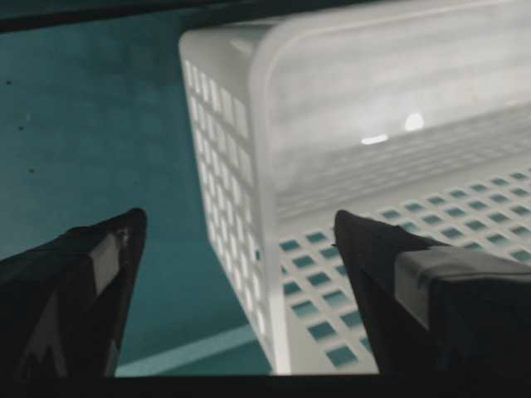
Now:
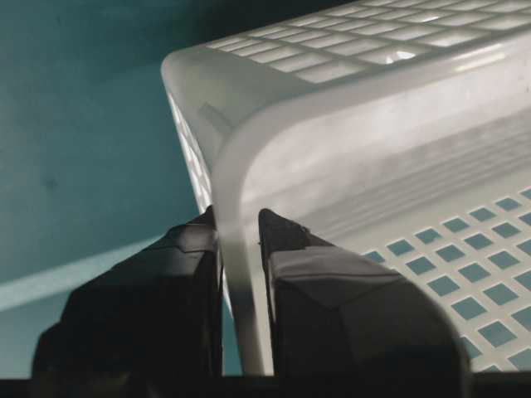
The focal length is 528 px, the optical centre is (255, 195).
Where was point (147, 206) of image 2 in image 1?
[190, 315]
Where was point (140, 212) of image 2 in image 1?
[185, 320]
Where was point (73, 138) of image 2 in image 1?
[144, 265]
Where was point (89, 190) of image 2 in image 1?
[149, 303]
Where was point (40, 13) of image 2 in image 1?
[135, 179]
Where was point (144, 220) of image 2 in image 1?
[187, 327]
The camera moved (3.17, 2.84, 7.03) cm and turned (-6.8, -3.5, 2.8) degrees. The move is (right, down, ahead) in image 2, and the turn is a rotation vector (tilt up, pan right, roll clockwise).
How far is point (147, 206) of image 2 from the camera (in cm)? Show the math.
Same point in image 1: (190, 315)
Lens distortion: small
Corrected for the turn = (190, 315) rotated by (6.8, 3.5, -2.8) degrees = (228, 252)
Parallax in x = 228 - 147 = 81 px
Pixels from centre = 228 - 255 = -27 px
Depth = (focal length * move right - pixels from centre * move ahead) / parallax = (528 * 3.17 - (-27) * 7.03) / 81 = (1673.76 - (-189.81)) / 81 = 1863.57 / 81 = 23.0 cm
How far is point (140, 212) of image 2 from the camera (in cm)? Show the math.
Same point in image 1: (185, 320)
Lens distortion: small
Corrected for the turn = (185, 320) rotated by (6.8, 3.5, -2.8) degrees = (223, 257)
Parallax in x = 223 - 140 = 83 px
Pixels from centre = 223 - 255 = -32 px
Depth = (focal length * move right - pixels from centre * move ahead) / parallax = (528 * 3.17 - (-32) * 7.03) / 83 = (1673.76 - (-224.96)) / 83 = 1898.72 / 83 = 22.9 cm
